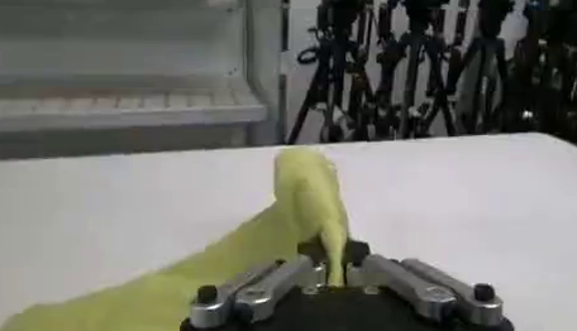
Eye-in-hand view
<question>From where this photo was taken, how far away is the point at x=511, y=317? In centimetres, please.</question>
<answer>30.2 centimetres</answer>
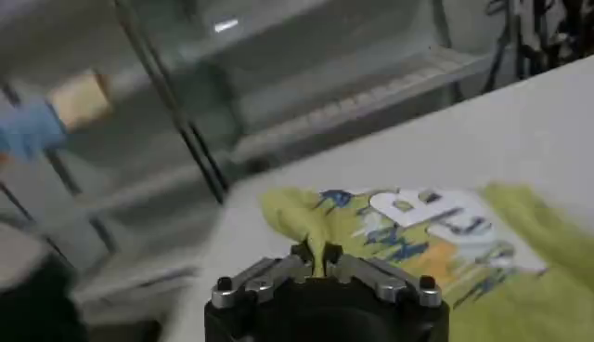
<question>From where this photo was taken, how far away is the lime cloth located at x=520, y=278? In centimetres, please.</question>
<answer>22.8 centimetres</answer>
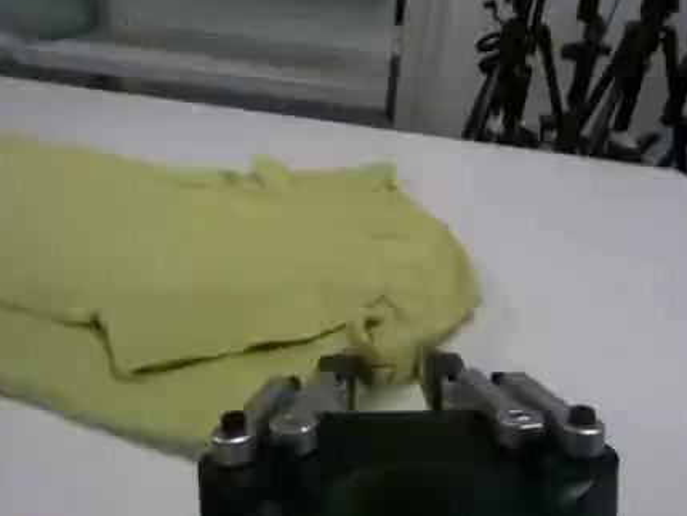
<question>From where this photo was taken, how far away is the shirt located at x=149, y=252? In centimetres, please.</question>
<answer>39.7 centimetres</answer>
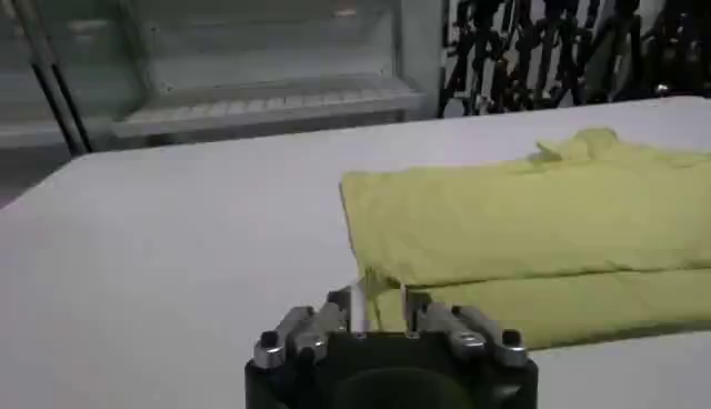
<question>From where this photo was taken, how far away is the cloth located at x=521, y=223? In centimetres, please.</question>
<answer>37.0 centimetres</answer>
